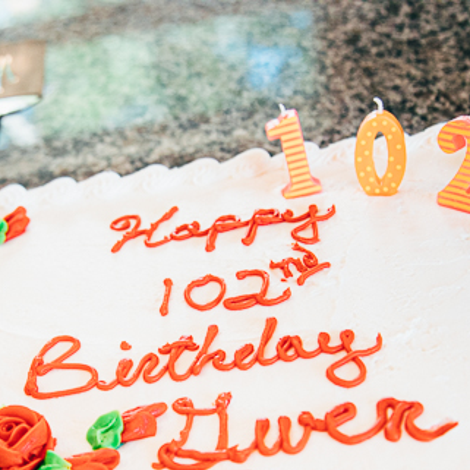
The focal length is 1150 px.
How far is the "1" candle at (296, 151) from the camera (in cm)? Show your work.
Endpoints: (279, 104), (305, 196)
Real span ≈ 5.1 cm
Span in the image = √((305 - 279)² + (196 - 104)²) = 96 px
Distance = focal length × real span / span in the image = 1150 × 5.1 / 96 = 61.1 cm
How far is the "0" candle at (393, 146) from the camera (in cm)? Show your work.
Endpoints: (376, 97), (376, 196)
Real span ≈ 5.2 cm
Span in the image = 196 - 97 = 99 px
Distance = focal length × real span / span in the image = 1150 × 5.2 / 99 = 60.4 cm
